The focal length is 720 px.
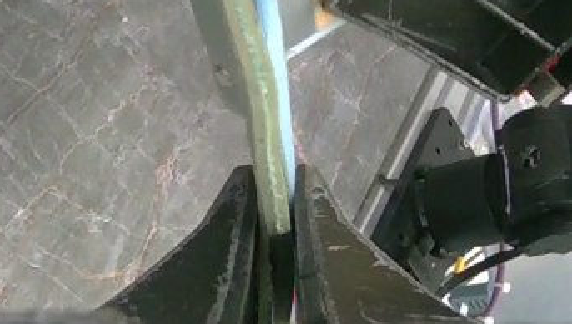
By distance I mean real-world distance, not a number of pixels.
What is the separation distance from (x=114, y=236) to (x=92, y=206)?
0.02 metres

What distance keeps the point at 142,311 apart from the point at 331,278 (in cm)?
2.3

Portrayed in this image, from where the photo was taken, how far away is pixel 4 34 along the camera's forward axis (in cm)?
31.6

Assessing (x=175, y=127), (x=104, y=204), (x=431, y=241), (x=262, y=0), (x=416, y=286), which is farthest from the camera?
(x=431, y=241)

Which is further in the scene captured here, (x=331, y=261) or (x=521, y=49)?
(x=521, y=49)

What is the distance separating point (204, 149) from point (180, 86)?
0.120ft

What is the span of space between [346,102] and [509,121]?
11.1cm

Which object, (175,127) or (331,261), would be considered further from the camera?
(175,127)

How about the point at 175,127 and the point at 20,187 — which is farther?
the point at 175,127

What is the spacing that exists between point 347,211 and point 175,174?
0.14 m

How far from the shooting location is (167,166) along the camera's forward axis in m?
0.37

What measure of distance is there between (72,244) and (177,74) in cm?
11.4

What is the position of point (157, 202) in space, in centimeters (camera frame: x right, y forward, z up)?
(-6.3, 36.0, -2.0)

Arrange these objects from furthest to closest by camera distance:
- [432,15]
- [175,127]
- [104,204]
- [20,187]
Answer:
1. [175,127]
2. [104,204]
3. [20,187]
4. [432,15]

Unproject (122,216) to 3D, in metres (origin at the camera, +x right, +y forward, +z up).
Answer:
(-0.077, 0.343, -0.025)

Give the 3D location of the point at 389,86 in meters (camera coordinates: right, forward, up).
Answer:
(0.080, 0.556, 0.059)

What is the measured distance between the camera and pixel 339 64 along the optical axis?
0.49m

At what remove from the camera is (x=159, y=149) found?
0.37 metres

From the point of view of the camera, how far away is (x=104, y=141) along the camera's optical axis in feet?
1.13

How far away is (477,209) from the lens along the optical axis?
491 mm

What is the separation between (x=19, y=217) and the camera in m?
0.30

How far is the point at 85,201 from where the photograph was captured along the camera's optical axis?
0.33 meters

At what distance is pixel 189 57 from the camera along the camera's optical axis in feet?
1.31
